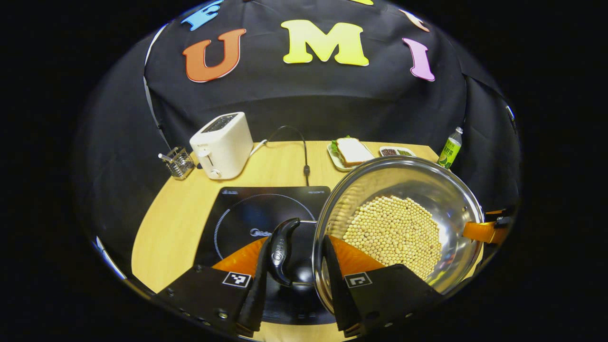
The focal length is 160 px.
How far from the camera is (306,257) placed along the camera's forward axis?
189 mm

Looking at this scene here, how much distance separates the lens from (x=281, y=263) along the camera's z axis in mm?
105

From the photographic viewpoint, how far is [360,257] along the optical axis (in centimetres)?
8.9

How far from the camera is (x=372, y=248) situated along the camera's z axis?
0.509 ft

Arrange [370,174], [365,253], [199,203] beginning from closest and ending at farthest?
[365,253] → [370,174] → [199,203]

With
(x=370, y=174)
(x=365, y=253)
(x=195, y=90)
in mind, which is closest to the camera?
(x=365, y=253)

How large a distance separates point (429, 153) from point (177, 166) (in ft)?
3.256

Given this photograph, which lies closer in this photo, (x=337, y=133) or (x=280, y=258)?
(x=280, y=258)

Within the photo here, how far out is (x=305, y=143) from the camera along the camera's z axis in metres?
0.538

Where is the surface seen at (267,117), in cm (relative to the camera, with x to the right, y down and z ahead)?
(-14.5, -26.5, 58.0)

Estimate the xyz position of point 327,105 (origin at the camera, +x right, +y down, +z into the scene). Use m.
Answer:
(0.103, -0.313, 0.554)

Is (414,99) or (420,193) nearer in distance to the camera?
(420,193)

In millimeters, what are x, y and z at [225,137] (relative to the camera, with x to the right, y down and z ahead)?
(-199, -104, 346)

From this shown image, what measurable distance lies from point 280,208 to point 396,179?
0.698ft

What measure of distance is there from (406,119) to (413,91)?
0.178 m

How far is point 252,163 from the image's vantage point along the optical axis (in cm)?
48.9

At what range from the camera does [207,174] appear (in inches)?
15.72

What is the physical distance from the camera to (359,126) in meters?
0.616

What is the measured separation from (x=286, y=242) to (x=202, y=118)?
0.719 meters

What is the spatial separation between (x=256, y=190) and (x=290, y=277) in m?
0.246

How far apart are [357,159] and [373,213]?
267mm

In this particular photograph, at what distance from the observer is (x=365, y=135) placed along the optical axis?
2.127 ft

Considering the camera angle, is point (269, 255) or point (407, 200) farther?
point (407, 200)
